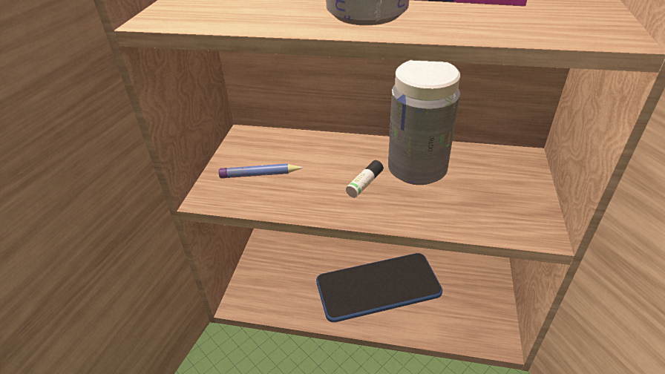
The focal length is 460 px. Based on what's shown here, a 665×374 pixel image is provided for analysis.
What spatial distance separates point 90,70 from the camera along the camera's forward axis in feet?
1.06

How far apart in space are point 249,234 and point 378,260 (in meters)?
0.19

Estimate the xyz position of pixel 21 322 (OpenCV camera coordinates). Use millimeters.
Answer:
(-215, 94, 315)

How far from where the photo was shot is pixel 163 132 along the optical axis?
405mm

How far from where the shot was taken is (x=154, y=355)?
1.539 feet

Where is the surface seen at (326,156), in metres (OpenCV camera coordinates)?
(-0.006, -0.033, 0.501)

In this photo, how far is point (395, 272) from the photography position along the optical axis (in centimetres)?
58.9

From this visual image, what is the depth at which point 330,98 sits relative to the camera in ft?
1.67

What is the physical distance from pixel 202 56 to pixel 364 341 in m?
0.36

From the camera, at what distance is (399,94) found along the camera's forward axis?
409 millimetres

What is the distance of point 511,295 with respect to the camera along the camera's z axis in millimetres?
565

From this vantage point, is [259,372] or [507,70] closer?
[507,70]

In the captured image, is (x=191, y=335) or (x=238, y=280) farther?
(x=238, y=280)

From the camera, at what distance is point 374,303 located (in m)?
0.55

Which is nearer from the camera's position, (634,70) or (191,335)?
(634,70)

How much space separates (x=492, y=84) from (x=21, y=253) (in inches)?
16.95

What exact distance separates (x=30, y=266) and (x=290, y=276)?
13.08 inches
